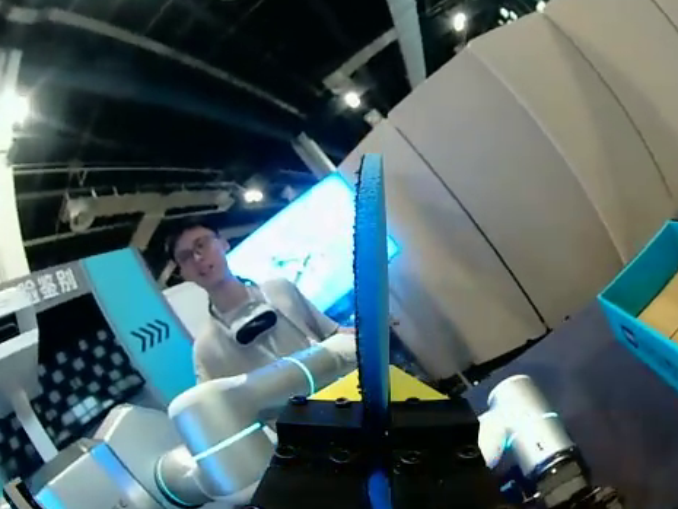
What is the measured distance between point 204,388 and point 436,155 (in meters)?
1.708

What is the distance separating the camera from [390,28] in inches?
175.13

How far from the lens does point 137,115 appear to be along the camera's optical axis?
3376mm

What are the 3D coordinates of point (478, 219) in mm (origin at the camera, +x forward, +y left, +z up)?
(1689, -828, 211)

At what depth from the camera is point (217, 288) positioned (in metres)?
0.962

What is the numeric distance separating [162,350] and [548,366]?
2592 mm

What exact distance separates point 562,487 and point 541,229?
1.620 m

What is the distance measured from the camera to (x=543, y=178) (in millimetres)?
1411

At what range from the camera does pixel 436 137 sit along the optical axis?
1.653 metres

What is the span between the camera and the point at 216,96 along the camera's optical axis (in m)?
4.159

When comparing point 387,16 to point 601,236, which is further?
point 387,16

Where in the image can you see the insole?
(372,292)

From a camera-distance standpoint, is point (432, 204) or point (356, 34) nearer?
point (432, 204)

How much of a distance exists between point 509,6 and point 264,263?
5872mm

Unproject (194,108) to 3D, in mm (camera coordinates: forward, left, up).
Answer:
(4058, 2330, 2243)

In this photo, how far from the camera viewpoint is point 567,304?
1.550 m

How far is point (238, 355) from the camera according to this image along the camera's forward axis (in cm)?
87.1

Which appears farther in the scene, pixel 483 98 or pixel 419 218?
pixel 419 218
